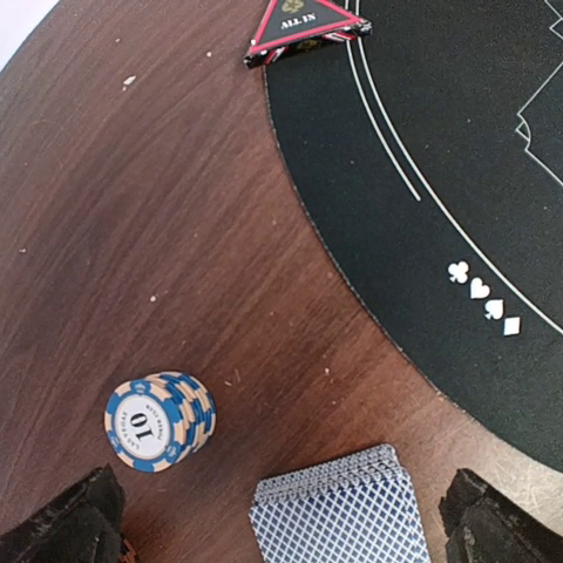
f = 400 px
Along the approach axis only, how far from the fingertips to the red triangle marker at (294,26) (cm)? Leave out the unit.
15.3

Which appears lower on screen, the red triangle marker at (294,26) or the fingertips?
the fingertips

